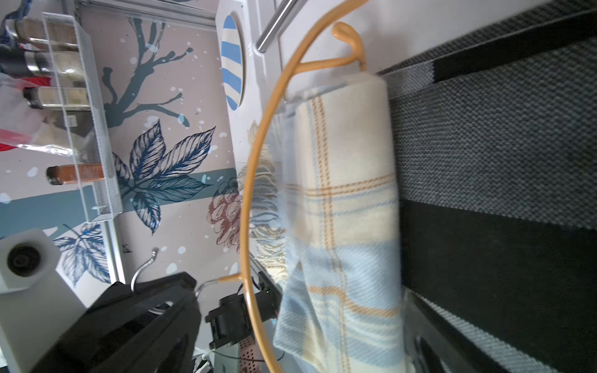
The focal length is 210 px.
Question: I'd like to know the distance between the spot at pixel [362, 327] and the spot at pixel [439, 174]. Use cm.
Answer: Approximately 13.1 cm

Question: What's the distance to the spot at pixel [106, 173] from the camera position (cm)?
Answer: Approximately 52.0 cm

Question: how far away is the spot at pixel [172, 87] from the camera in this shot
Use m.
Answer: Approximately 0.665 m

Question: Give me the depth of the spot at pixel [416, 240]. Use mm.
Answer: Approximately 169 mm

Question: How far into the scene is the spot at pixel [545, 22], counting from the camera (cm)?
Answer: Approximately 10.1 cm

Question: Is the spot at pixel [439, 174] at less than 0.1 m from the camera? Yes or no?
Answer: No

